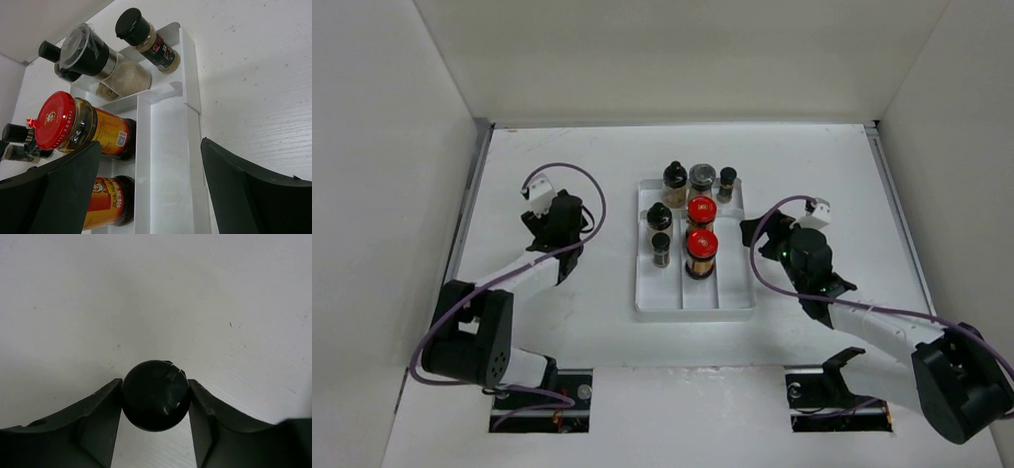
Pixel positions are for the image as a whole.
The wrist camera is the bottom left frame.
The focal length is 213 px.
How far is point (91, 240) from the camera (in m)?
0.253
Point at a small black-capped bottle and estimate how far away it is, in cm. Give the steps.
Pixel: (155, 405)
Endpoints: (156, 360), (156, 431)
Apparent size = 431 - 360 = 71 px
True size ~ 4.2 cm
Depth = focal length * true size / apparent size = 213 * 4.2 / 71 = 12.6 cm
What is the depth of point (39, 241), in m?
0.243
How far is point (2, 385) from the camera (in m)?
0.205
